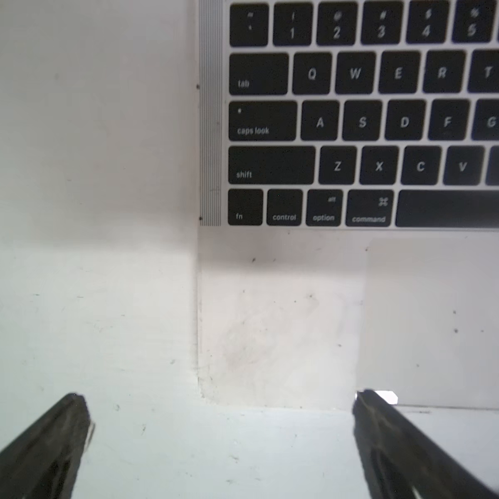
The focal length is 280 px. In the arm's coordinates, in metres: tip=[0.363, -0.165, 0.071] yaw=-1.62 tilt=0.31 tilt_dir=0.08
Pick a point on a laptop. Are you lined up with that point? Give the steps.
Laptop: pixel (413, 217)
Spot straight below the gripper: (226, 330)
Gap right in the picture ≈ 0.089 m
Gap up in the picture ≈ 0.056 m
Picture right, in the arm's axes = (cos(yaw), sin(yaw)) = (cos(-1.62), sin(-1.62)) = (-0.049, -0.999)
Picture up, in the arm's axes = (-sin(yaw), cos(yaw)) = (0.999, -0.049)
Move = gap right × picture right + gap up × picture up = 0.089 × (-0.049, -0.999) + 0.056 × (0.999, -0.049) = (0.052, -0.092) m
New position = tip + move = (0.363, -0.165) + (0.052, -0.092) = (0.415, -0.257) m
Distance to move = √(0.052² + (-0.092)²) = 0.106 m
Lined up (within 0.02 m)? 0.106 ≥ 0.02, so no
